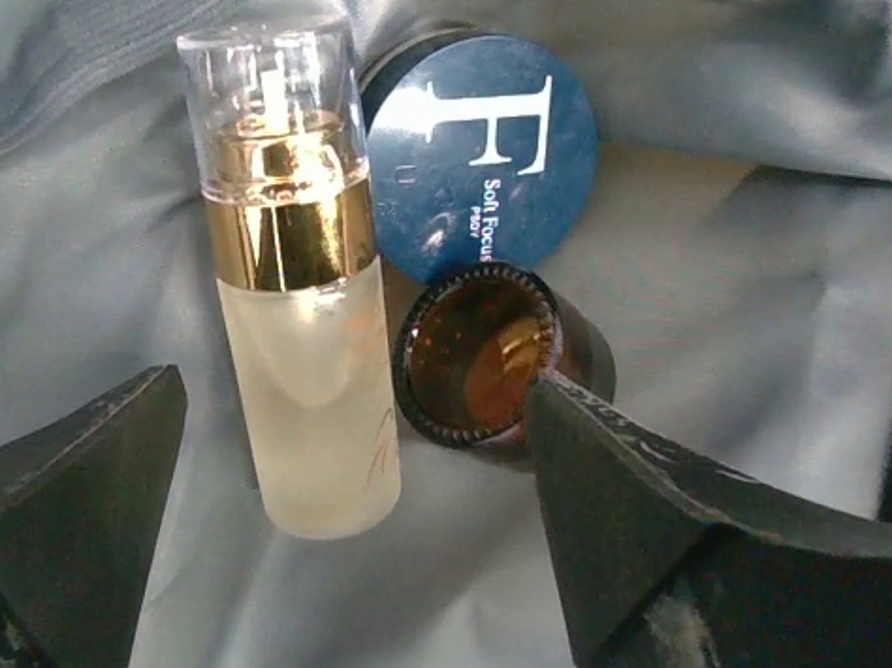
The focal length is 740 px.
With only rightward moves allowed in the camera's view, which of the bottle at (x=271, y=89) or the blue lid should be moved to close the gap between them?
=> the bottle
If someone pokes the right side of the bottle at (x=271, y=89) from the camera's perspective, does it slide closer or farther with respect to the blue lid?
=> farther
